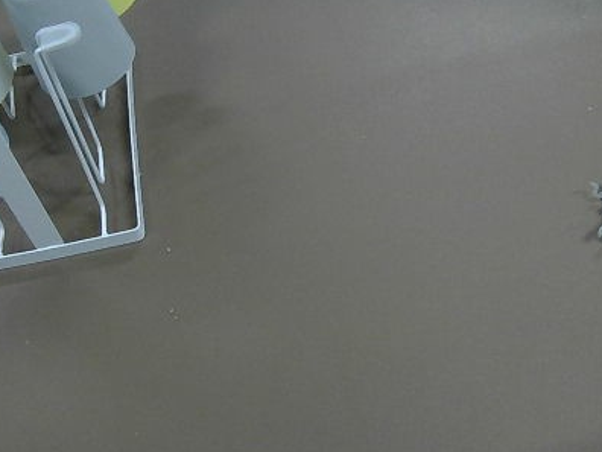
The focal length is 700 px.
- i need the depth for point (177, 302)
(Unit: m) Return JSON.
- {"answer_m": 0.483}
- For my depth test, please say which of point (166, 420) and point (312, 3) is the farther object. Return JSON.
- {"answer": "point (312, 3)"}
- Which object, point (403, 404) or point (37, 145), has more distance to the camera? Return JSON.
- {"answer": "point (37, 145)"}
- Report the depth value at point (598, 391). (Unit: m) Return JSON.
- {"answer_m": 0.426}
- How far is point (145, 23) from me, looking through this camera, in m? Return JSON.
- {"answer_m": 0.663}
- Between point (166, 420) and point (145, 23), how far is it, in m? Return JSON.
- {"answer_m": 0.394}
